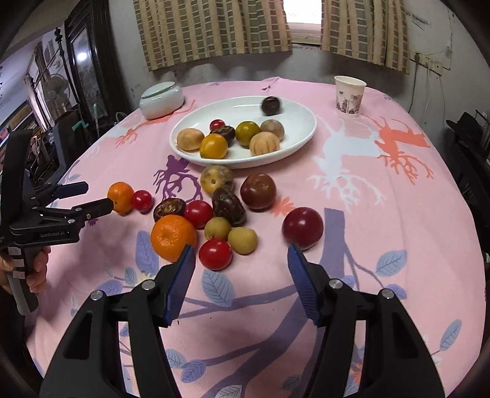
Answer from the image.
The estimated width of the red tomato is 3 centimetres.
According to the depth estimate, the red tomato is 16 centimetres from the camera.
